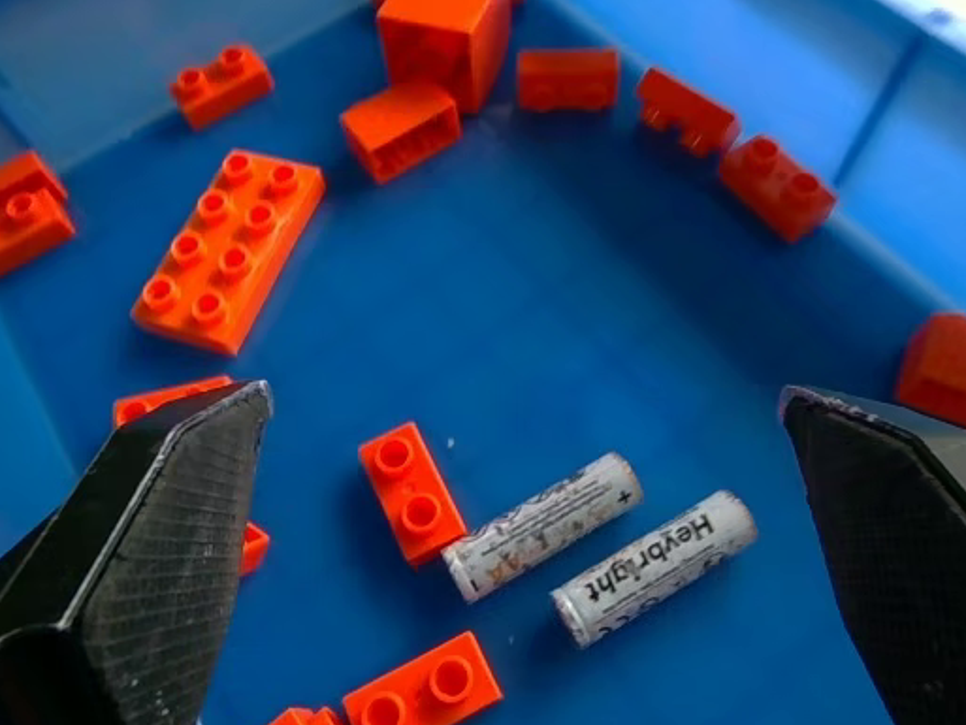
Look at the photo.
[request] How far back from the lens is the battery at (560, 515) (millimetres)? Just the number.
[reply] 164
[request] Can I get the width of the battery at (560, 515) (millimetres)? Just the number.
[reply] 13
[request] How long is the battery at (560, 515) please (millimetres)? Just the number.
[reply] 45
